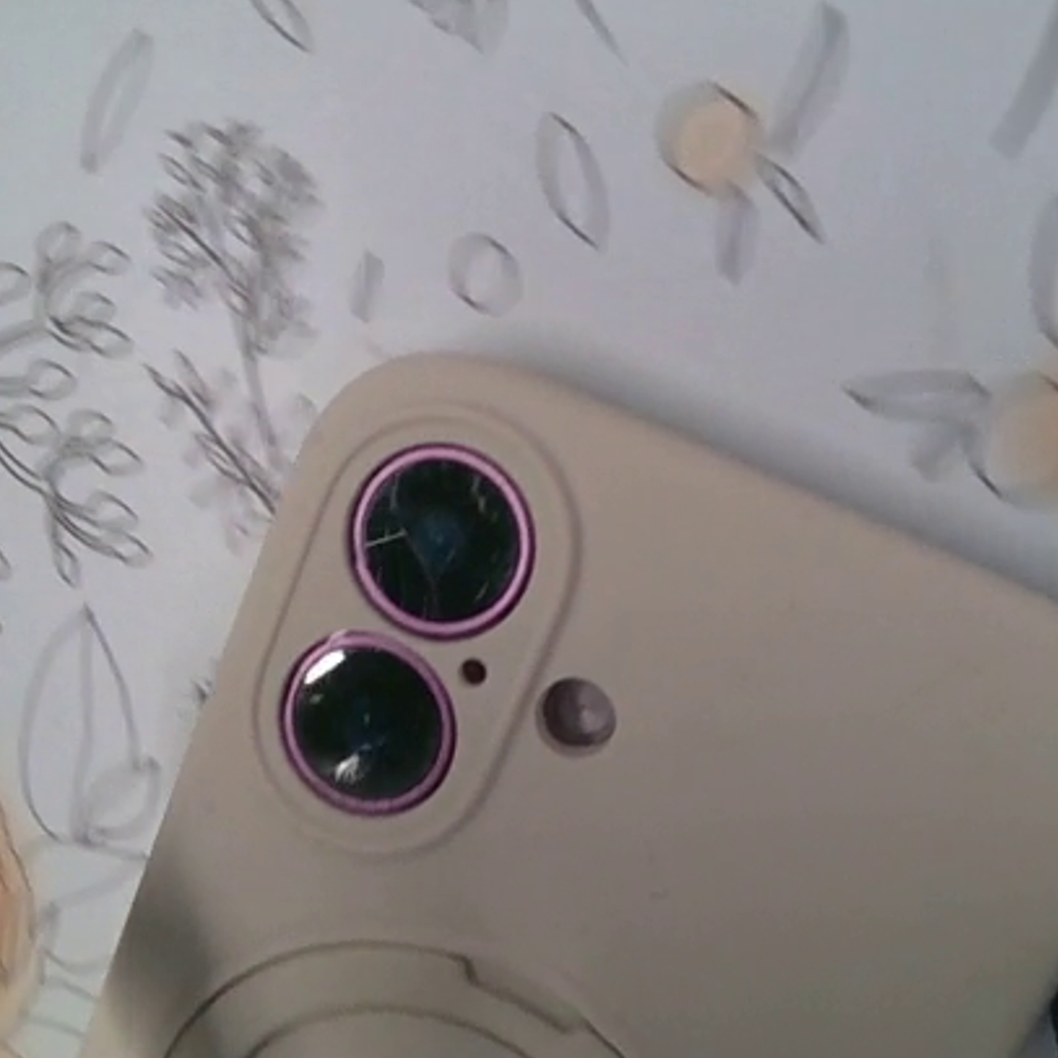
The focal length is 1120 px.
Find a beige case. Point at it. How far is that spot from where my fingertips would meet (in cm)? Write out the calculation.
Where the fingertips would meet: pixel (513, 976), depth: about 9.5 cm
Beige case: pixel (674, 970), depth: about 9.1 cm
Forward = object depth - fingertip depth = 9.1 - 9.5 = -0.4 cm
Right of the fingertips: about 1.3 cm
Down from the fingertips: about -0.2 cm
Total distance = sqrt(forward^2 + right^2 + down^2) = sqrt((-0.4)^2 + 1.3^2 + (-0.2)^2) = 1.4 cm
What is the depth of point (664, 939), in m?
0.091
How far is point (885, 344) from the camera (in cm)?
9.4
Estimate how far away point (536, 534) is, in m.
0.092
